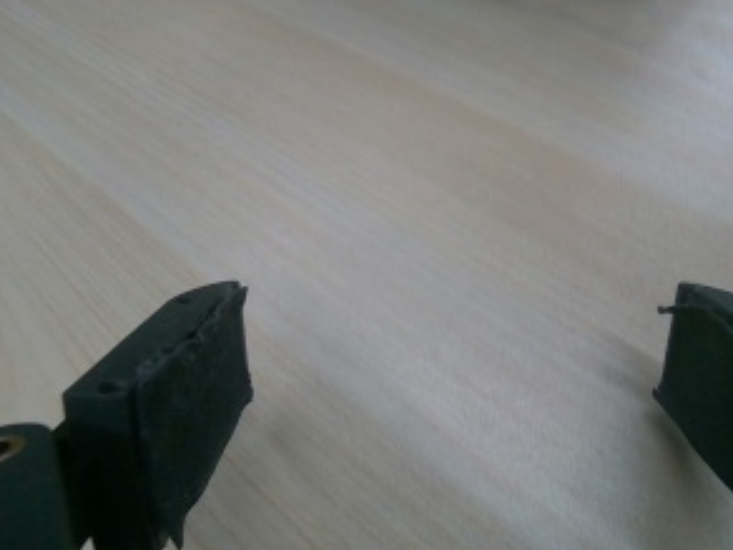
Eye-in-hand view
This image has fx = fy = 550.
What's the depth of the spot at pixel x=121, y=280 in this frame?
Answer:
Close to 13.7 cm.
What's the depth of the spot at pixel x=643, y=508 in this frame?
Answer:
Close to 9.4 cm.
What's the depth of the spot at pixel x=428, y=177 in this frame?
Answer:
Close to 13.9 cm.
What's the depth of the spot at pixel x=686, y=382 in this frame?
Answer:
Close to 7.9 cm.
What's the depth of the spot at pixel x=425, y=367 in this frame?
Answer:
Close to 11.4 cm.
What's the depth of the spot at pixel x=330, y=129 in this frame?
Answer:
Close to 15.3 cm.
